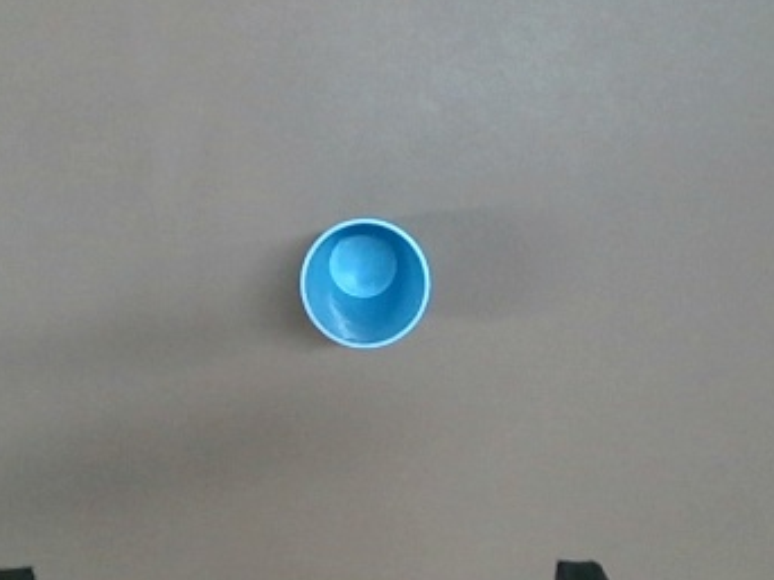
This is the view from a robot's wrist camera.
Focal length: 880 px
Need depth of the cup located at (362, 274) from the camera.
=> about 62.9cm
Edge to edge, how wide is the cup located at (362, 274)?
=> about 8.8cm
